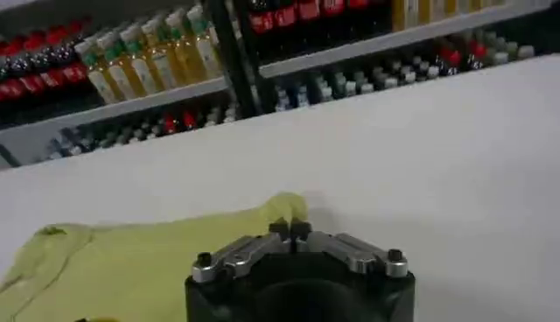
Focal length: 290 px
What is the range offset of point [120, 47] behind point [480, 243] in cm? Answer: 70.0 cm
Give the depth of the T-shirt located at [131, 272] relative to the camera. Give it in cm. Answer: 25.5 cm
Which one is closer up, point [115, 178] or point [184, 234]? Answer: point [184, 234]
